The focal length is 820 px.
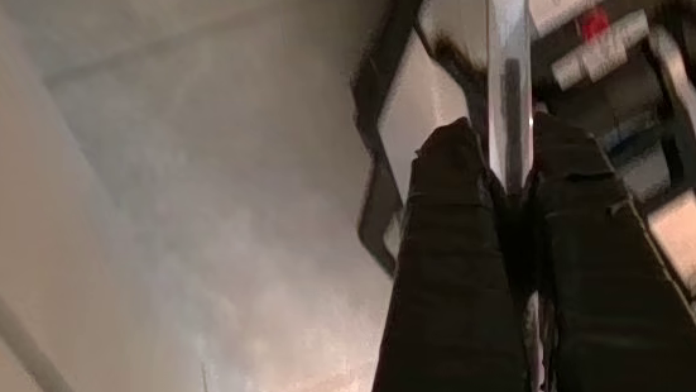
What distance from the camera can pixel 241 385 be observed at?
48.94 inches

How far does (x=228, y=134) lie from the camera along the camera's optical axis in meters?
1.019

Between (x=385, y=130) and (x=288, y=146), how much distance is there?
12.02 inches

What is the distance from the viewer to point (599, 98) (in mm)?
829

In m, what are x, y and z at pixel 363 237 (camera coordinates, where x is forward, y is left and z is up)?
(0.855, -0.018, -0.042)

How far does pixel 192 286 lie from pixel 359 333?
0.893 feet

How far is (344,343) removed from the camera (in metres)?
1.259

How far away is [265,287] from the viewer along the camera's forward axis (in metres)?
1.158

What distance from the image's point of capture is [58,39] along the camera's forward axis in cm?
91.5

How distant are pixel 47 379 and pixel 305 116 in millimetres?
517

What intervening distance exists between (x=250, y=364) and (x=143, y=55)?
1.641 ft

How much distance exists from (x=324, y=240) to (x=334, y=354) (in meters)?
0.218

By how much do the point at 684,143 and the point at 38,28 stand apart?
0.702 m

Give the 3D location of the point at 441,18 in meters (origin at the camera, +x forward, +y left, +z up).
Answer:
(0.708, -0.083, 0.154)

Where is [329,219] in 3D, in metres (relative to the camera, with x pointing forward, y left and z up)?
(1.122, 0.022, -0.031)

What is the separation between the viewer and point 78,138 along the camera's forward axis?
3.218 ft

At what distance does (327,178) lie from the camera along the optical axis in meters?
1.089

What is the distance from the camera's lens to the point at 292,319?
47.26 inches
